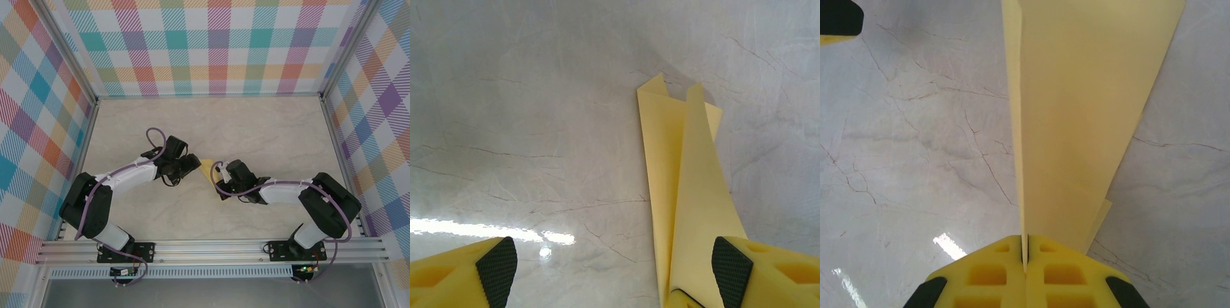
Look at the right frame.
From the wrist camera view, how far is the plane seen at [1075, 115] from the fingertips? 3 in
